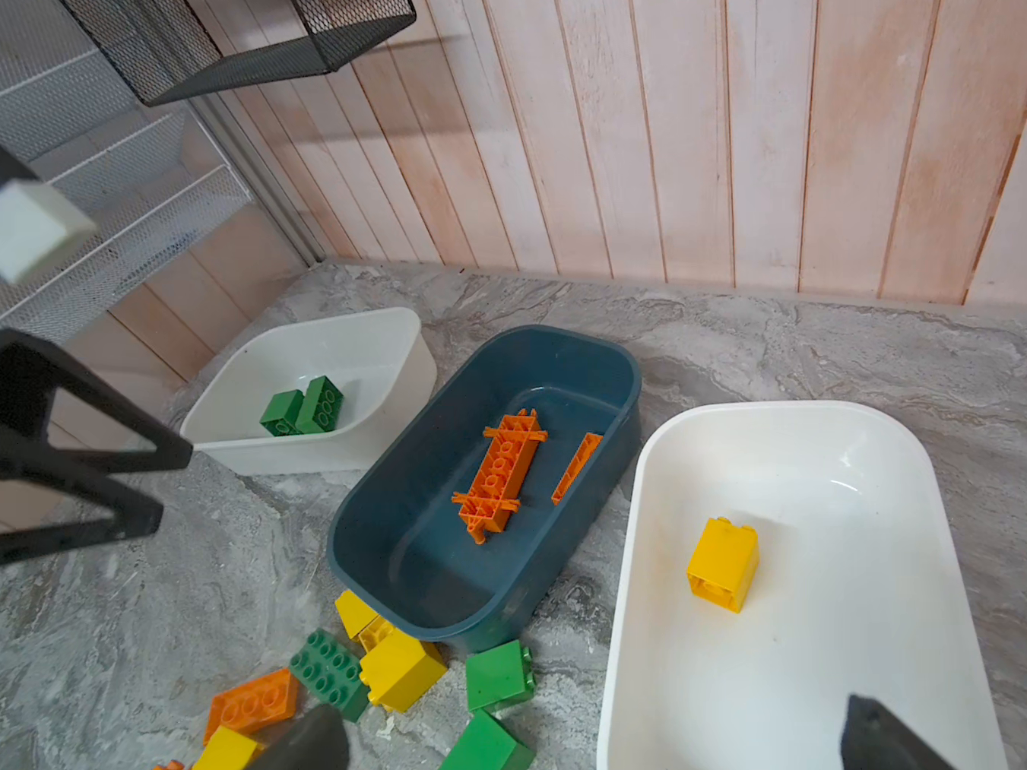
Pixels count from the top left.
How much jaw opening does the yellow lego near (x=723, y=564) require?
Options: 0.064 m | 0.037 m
0.037 m
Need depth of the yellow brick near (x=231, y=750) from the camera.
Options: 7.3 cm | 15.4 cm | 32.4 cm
32.4 cm
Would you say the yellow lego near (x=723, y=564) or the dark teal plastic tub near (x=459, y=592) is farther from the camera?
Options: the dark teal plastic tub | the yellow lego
the dark teal plastic tub
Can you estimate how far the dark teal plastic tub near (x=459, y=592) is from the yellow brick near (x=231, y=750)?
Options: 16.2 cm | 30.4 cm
16.2 cm
